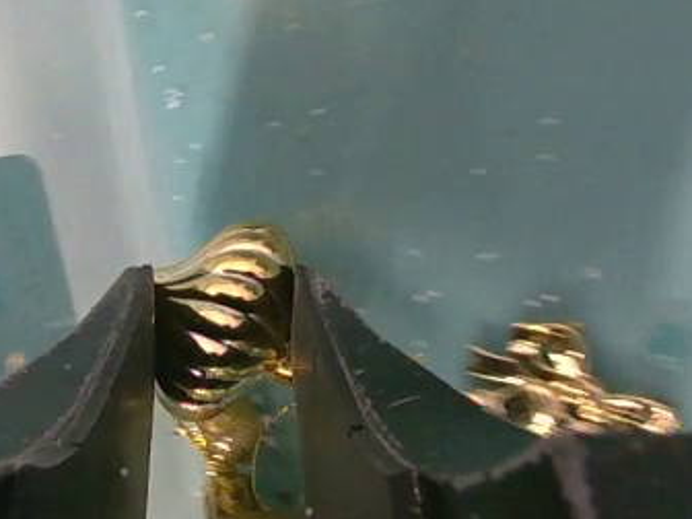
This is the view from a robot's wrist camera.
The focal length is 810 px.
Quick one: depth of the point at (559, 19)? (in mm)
143 mm
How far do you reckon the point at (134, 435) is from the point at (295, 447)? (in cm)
7.5 cm
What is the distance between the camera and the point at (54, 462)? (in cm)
6.5 cm
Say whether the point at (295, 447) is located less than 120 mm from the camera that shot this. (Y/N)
N
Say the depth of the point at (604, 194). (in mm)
145 mm
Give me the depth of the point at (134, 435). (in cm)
10.1 cm
